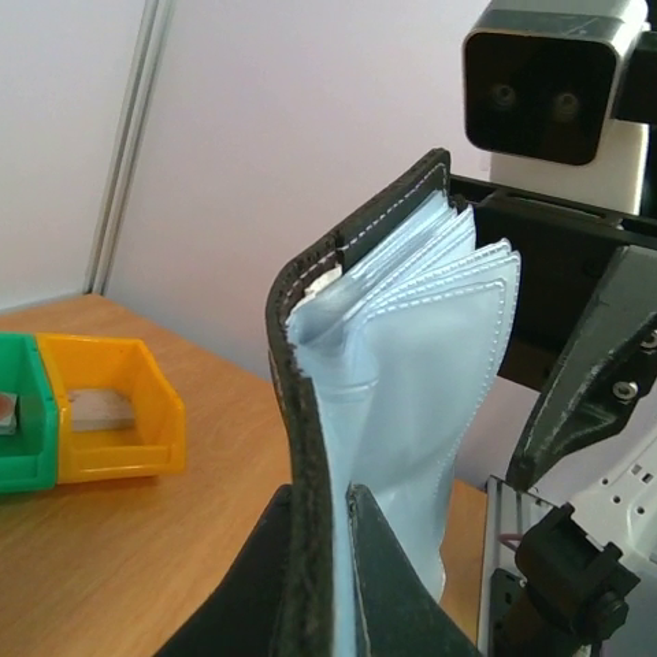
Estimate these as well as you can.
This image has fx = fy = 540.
What would you say the width of the yellow bin is? In centimetres, please. Tell me briefly. -> That'd be about 11.8 cm.
